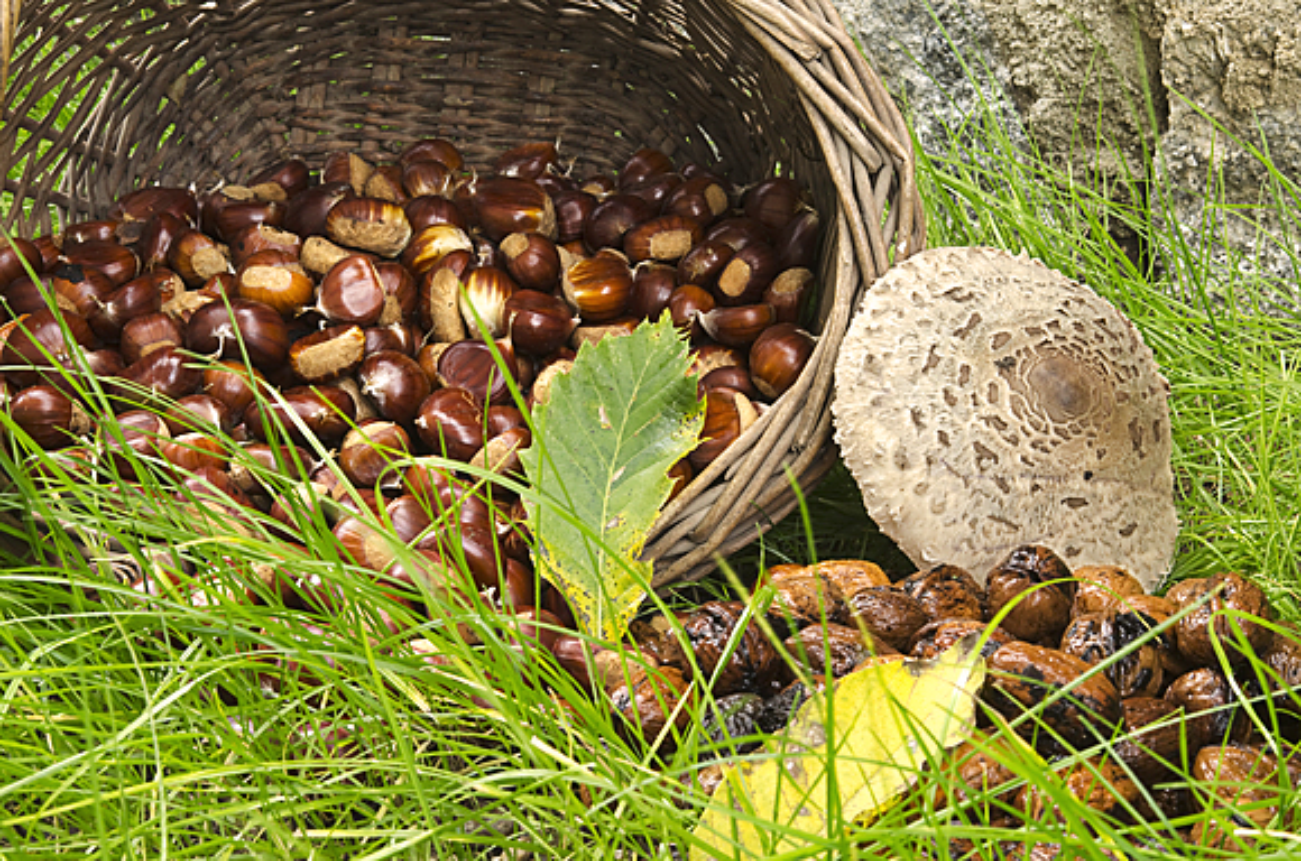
I need to know if the green leaf located at x=609, y=467 is closer than 0.18 m to the camera. Answer in JSON.
Answer: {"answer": false}
Is it the mushroom cap located at x=1003, y=415 or pixel x=1167, y=57 that's farther from the camera? Answer in JSON.
Answer: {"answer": "pixel x=1167, y=57"}
Checking: how far is pixel x=644, y=463 from my camera right now (m)? Answer in JSON.
Answer: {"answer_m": 0.345}
camera to pixel x=644, y=14 longer than camera to pixel x=884, y=725? Answer in JSON.
Answer: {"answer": true}
Give an estimate of the distance between the green leaf located at x=609, y=467 and the mushroom cap located at x=1003, y=415. Answer in m. Answer in JSON.
Answer: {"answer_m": 0.131}
Taking depth into account, what's the distance between pixel x=1167, y=57 and pixel x=644, y=463 (m)? Answer in JSON.
Answer: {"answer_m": 0.368}
If I drew a straight line from pixel x=884, y=725 to pixel x=644, y=14, how long would it be (m)? Answer in JSON.
Answer: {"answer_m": 0.318}
